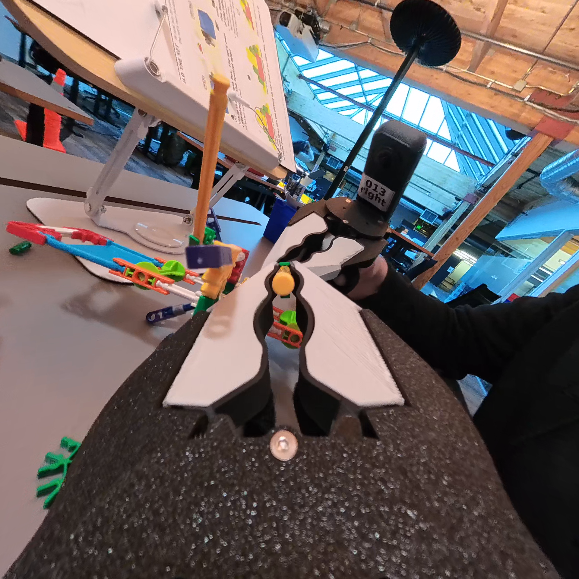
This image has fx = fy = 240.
[request] Would you say pixel column 79, row 386 sits under 0.3 ft away from the camera?
(A) Yes
(B) No
[reply] (B) No
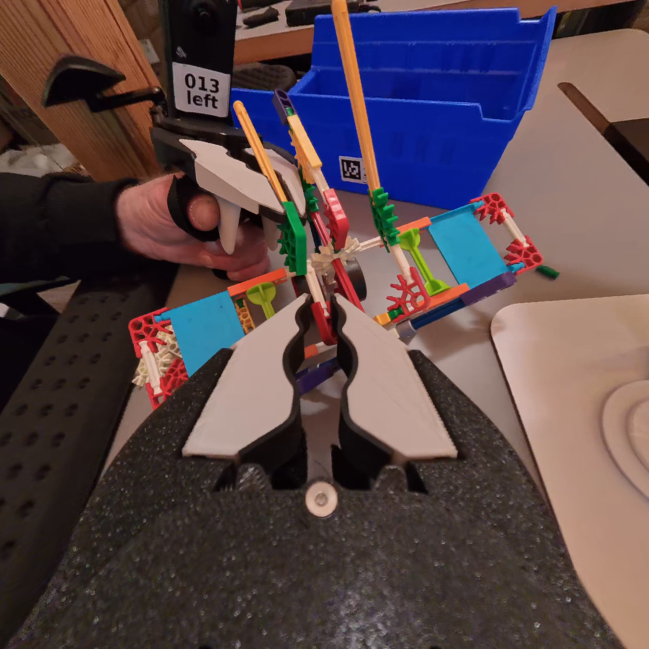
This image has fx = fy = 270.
[request] Would you say pixel column 356, row 67 sits under 0.2 ft away from the camera?
(A) No
(B) Yes
[reply] (A) No
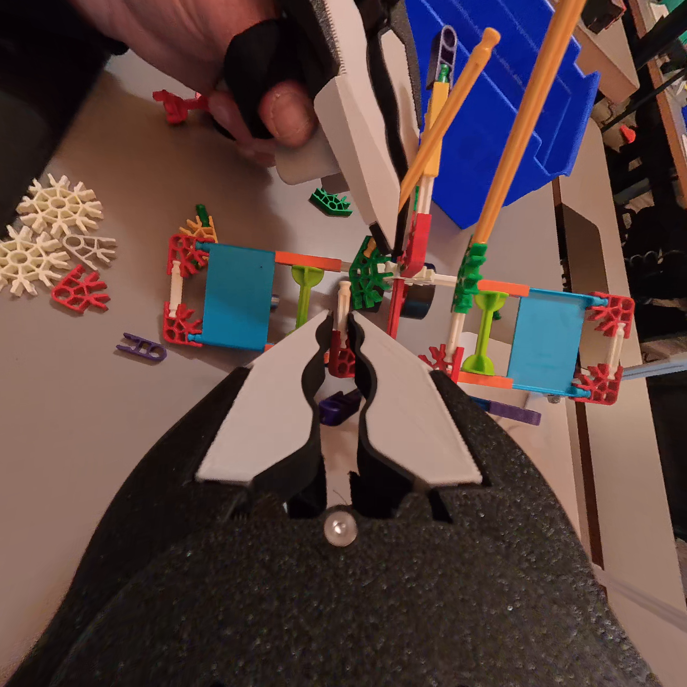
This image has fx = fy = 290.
[request] Would you say pixel column 372, row 517 sits under 0.3 ft away from the camera?
(A) No
(B) Yes
[reply] (A) No
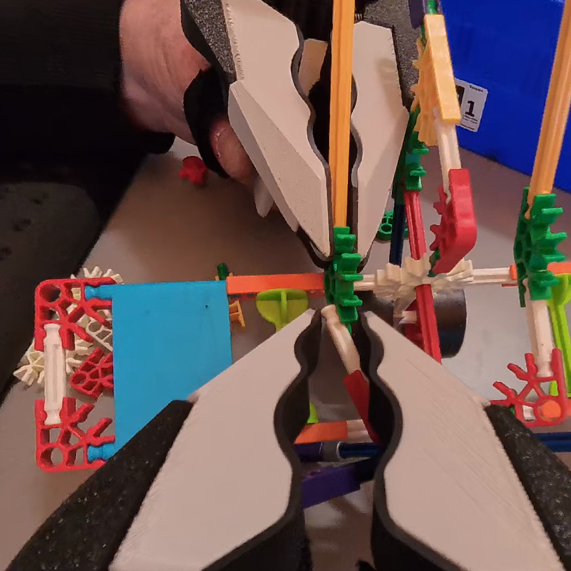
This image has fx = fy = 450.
[request] Would you say pixel column 408, row 167 sits under 0.69 ft away from the camera?
(A) No
(B) Yes
[reply] (B) Yes
